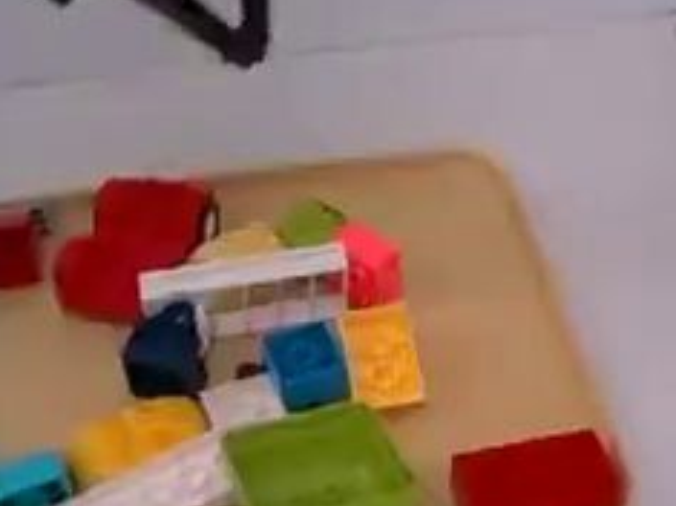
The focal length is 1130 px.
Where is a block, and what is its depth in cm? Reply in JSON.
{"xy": [559, 478], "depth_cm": 46.4}
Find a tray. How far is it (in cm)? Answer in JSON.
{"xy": [15, 375], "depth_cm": 53.7}
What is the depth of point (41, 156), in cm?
66.4
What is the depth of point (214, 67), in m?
0.73
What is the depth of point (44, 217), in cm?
60.6
